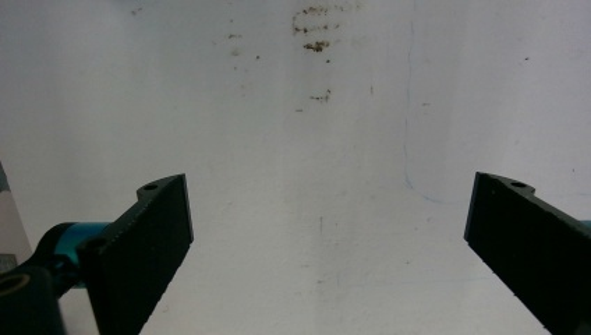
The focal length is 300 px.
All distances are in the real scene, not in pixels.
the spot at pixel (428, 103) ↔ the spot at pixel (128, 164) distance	22.1 centimetres
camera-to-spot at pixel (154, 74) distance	20.6 centimetres
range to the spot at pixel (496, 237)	8.5 centimetres
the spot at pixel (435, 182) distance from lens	22.8 centimetres
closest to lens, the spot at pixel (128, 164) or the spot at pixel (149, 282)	The spot at pixel (149, 282)
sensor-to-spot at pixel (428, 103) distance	21.1 centimetres
